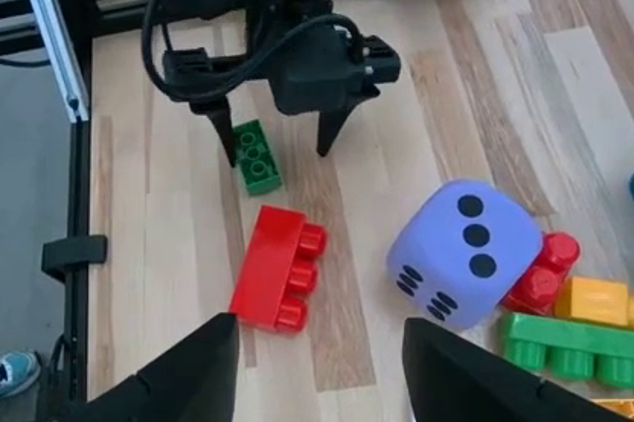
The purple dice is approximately 3.0 in in width.
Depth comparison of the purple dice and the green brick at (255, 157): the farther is the green brick.
